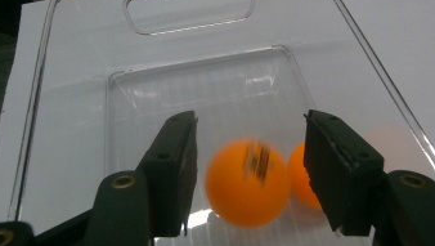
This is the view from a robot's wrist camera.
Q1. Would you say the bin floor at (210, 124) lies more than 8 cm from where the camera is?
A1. Yes.

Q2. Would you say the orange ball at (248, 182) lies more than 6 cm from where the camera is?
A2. Yes.

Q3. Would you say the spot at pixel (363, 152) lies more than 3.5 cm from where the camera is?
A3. Yes.

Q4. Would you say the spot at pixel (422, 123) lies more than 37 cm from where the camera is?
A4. No.

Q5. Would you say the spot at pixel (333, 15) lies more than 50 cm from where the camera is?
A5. No.

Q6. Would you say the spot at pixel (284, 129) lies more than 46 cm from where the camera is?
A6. No.

